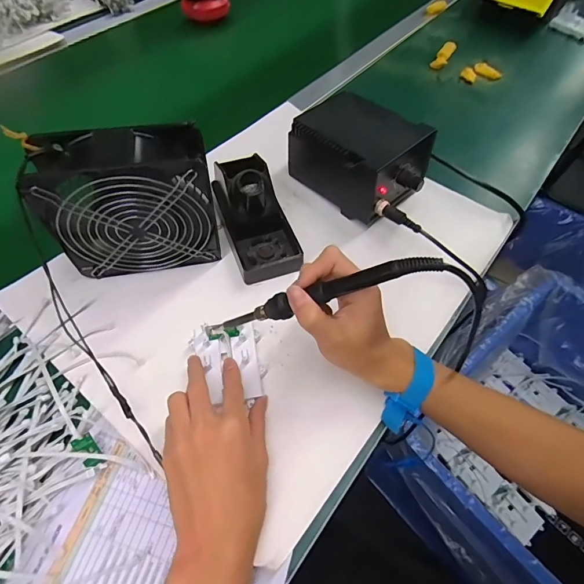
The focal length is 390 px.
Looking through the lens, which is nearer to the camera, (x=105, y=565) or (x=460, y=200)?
(x=105, y=565)

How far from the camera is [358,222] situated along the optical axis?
0.485 m

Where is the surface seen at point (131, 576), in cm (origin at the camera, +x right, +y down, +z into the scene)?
(-12.0, 21.3, 29.3)

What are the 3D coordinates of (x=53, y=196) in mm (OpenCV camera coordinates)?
(-197, -79, 323)

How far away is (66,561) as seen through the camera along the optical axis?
0.297m

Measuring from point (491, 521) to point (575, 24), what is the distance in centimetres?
89.3

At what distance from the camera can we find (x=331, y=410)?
1.241ft

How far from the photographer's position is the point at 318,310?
0.301 meters

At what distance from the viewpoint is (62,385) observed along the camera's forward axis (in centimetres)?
36.4

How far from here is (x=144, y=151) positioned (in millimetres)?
342

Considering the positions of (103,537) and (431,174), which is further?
(431,174)

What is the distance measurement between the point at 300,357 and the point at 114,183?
235 millimetres

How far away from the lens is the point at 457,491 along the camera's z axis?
18.95 inches

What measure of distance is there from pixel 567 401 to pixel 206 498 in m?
0.743

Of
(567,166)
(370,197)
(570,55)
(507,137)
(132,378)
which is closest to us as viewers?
(132,378)

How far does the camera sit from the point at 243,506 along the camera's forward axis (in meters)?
0.276

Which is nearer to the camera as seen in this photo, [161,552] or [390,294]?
[161,552]

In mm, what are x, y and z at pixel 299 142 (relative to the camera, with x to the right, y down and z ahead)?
(10, -184, 483)

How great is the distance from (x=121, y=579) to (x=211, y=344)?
194 mm

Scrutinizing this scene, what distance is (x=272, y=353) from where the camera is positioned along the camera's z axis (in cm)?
39.9

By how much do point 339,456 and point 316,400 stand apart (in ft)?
0.182

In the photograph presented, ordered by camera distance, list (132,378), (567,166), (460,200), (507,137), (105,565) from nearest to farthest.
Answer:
(105,565) → (132,378) → (460,200) → (507,137) → (567,166)

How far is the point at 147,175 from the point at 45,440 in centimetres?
24.4
